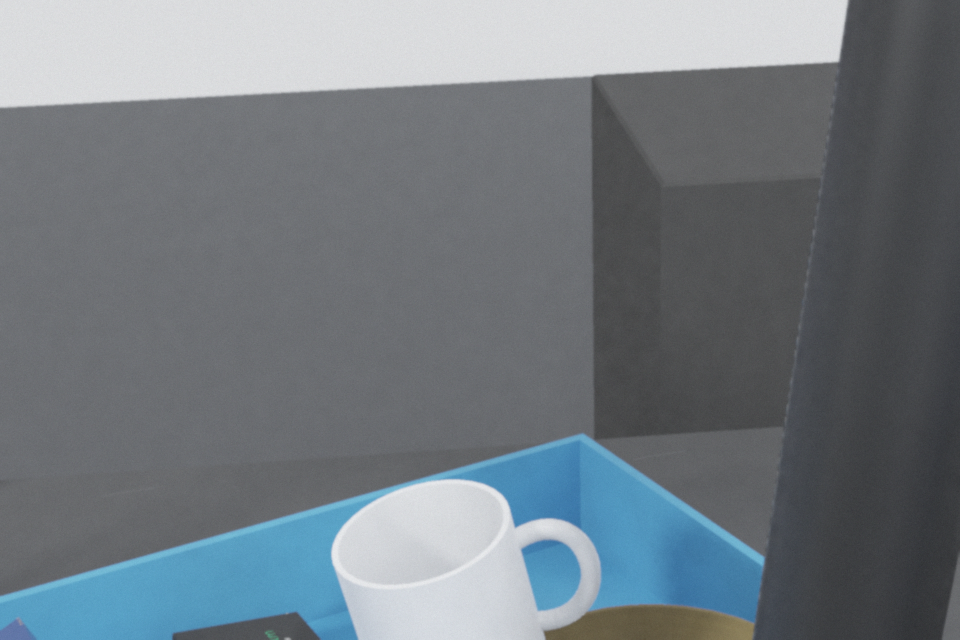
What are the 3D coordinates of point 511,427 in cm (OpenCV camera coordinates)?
(5.4, 18.3, 283.7)

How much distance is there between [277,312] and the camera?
3372 mm

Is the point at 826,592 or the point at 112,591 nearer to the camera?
the point at 826,592

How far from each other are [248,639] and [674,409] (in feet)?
2.985

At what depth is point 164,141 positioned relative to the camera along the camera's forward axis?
15.113 feet

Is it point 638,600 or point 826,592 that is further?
point 638,600

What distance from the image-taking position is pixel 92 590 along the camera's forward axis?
938mm

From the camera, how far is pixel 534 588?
1.047m

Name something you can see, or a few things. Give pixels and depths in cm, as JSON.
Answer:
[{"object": "mug", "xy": [438, 546], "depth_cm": 87.5}]

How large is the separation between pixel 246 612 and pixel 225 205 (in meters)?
3.123

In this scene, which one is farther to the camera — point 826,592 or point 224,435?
point 224,435

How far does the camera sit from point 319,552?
1.006 m

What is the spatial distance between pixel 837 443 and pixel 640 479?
1.948 ft

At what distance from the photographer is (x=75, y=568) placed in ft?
3.591

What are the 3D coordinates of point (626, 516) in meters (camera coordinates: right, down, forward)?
(0.092, 0.123, 1.045)

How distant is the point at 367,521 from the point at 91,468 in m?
1.984

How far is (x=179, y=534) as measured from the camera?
113.3cm

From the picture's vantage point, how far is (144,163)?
4.410 meters
